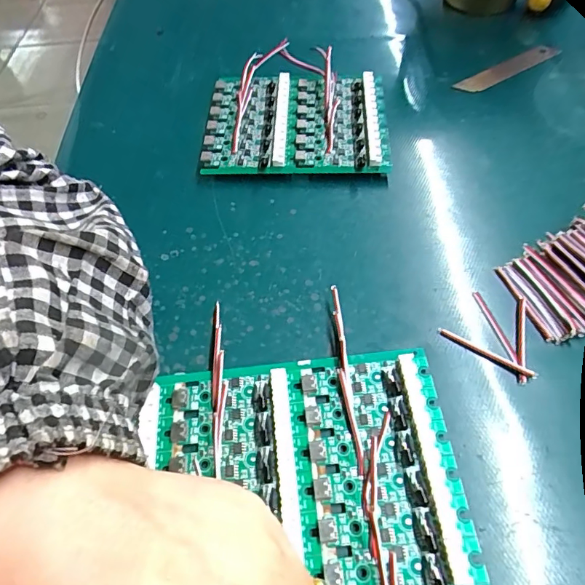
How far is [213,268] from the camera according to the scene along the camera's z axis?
0.870ft

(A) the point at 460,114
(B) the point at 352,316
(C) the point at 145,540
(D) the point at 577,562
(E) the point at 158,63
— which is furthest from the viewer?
(E) the point at 158,63

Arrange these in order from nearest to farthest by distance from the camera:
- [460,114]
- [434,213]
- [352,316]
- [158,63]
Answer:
[352,316], [434,213], [460,114], [158,63]

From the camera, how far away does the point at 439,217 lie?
27.6cm

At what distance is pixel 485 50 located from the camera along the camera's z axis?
1.337 feet

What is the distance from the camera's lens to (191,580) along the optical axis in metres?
0.124

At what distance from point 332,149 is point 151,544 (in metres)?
0.245

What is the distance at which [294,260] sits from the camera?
0.868 ft

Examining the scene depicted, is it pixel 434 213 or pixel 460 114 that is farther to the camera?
pixel 460 114

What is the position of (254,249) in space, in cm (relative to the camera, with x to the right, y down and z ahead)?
(-2.3, -2.6, 27.0)

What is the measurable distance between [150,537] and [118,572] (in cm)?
1.2

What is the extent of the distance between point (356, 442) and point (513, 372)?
86 mm

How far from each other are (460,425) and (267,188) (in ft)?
0.602

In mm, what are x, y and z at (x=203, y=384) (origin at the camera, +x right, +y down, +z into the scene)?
(-44, 46, 224)

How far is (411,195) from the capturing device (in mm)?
282

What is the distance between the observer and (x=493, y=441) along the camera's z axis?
0.205m

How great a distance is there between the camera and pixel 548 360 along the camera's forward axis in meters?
0.225

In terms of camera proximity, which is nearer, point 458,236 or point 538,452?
point 538,452

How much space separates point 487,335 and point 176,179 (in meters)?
0.218

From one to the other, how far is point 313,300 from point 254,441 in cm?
8.2

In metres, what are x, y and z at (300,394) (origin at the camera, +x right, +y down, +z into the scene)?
(0.004, 0.050, 0.219)

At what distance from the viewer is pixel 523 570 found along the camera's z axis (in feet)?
0.587

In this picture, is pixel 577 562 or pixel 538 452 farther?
pixel 538 452
